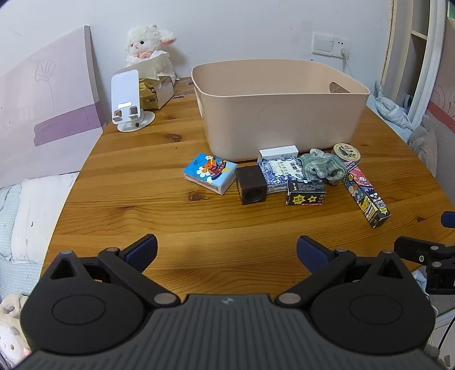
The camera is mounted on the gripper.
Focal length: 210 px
Q: Which way should I push the green scrunchie at x=323, y=168 to get it closer to the blue cartoon tissue pack at x=210, y=173: right or left, from the camera's view?
A: left
Q: If you cut the picture in two and binned the half without the part of the white phone stand at x=129, y=101, which half, right or left, did you bin?
A: right
Q: If this were one lens of a stereo pair, which would show the smaller disparity between left and right images: the plush lamb at x=149, y=45 or the dark brown cube at x=251, y=185?
A: the plush lamb
